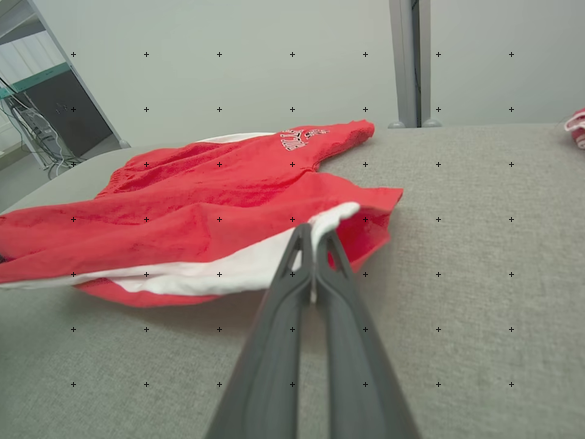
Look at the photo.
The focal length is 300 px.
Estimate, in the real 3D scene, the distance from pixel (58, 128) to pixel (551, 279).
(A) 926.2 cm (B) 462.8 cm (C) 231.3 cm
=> C
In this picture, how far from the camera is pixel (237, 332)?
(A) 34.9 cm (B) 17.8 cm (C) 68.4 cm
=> B
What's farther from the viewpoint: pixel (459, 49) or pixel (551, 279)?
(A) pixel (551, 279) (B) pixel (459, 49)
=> B
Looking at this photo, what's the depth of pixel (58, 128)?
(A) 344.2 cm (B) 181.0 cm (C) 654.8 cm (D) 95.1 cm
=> B
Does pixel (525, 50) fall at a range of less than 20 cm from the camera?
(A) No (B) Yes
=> A
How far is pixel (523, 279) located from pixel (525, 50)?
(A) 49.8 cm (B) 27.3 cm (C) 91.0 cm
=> A
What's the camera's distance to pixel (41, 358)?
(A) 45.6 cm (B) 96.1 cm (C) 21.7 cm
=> C
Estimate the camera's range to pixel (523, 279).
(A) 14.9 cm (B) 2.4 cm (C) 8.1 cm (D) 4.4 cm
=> A
